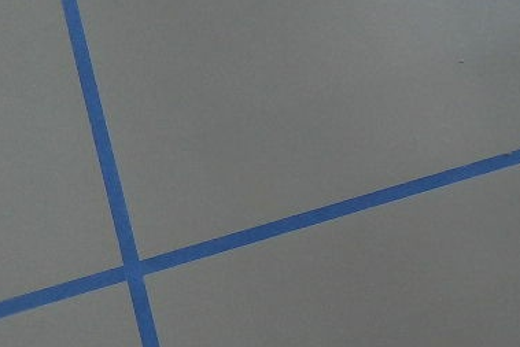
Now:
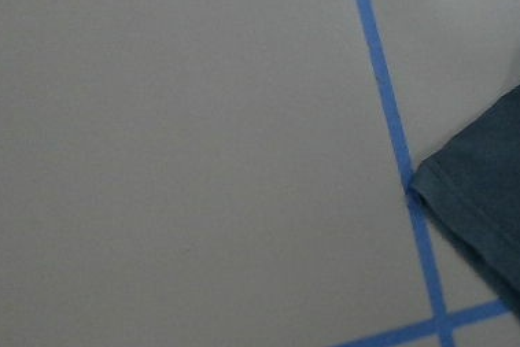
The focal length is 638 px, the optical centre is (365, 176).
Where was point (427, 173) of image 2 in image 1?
out of view
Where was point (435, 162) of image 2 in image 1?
out of view
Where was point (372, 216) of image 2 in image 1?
out of view
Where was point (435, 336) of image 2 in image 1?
out of view
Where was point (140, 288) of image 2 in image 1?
[434, 91]
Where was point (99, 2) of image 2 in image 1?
out of view
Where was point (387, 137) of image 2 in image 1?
out of view
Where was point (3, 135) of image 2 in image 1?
out of view
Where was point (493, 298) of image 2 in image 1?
out of view
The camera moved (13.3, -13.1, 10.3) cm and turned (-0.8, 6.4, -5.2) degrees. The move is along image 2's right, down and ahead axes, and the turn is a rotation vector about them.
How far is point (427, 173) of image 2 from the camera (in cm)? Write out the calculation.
Same point in image 1: out of view, so can't triangulate
Depth by eye ≈ 41.3 cm
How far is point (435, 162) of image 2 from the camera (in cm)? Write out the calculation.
Same point in image 1: out of view, so can't triangulate
Depth by eye ≈ 41.6 cm
